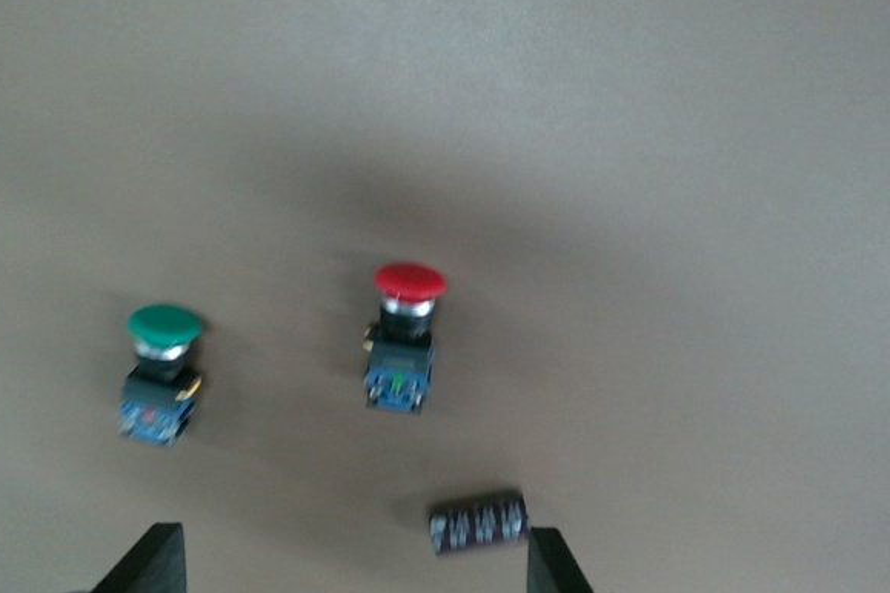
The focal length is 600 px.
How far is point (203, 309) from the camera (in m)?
0.351
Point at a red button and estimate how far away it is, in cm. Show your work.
Position in the image: (406, 281)
Edges: (375, 282), (445, 282)
Apparent size = 445 - 375 = 70 px
Actual size ≈ 3.8 cm
Distance from the camera = focal length · actual size / apparent size = 600 · 3.8 / 70 = 32.6 cm
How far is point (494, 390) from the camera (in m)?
0.359
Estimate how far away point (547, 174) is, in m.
0.313
